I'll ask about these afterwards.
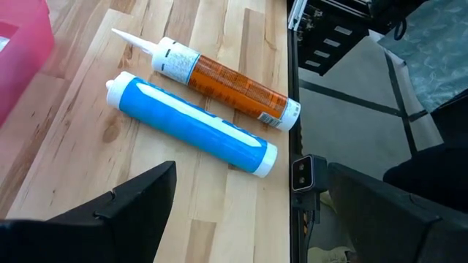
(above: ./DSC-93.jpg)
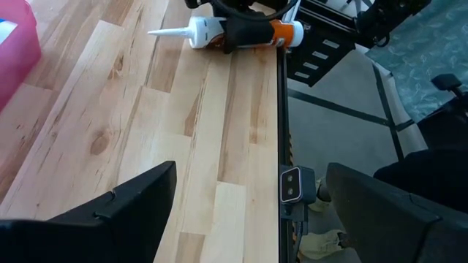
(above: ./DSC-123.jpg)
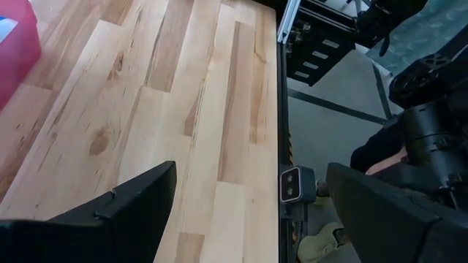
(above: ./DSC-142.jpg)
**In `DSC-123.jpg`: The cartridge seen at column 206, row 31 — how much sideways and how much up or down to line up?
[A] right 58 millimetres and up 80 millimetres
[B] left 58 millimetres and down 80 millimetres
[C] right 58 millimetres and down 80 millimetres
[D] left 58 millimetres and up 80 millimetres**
[D]

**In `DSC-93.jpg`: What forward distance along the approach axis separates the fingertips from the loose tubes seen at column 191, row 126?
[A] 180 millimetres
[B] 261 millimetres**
[A]

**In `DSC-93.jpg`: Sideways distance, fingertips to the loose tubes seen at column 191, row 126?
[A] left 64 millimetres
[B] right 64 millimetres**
[A]

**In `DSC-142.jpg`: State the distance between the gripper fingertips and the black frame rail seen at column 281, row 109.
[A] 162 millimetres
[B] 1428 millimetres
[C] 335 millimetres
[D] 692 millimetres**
[C]

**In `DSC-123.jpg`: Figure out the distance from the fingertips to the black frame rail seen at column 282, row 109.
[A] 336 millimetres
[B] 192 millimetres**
[A]

